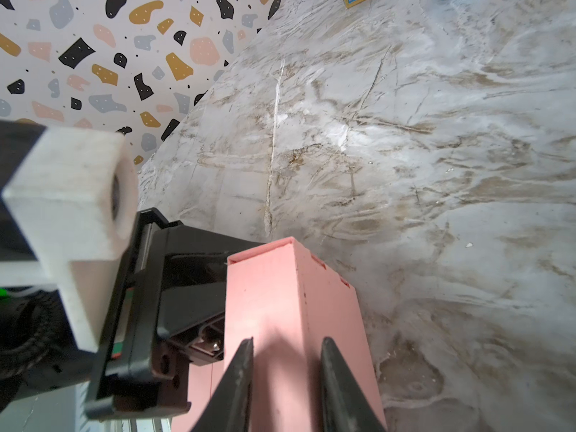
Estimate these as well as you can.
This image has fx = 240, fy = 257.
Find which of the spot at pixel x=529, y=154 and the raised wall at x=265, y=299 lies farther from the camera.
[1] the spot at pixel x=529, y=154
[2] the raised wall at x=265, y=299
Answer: 1
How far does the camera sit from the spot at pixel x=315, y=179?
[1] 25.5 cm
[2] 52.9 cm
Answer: 1
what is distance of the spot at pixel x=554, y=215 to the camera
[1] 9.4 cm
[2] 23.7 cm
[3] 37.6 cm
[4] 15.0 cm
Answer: 4
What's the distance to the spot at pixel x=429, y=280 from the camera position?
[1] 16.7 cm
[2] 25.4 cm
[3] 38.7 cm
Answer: 1
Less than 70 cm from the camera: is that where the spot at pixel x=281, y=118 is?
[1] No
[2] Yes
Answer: 2
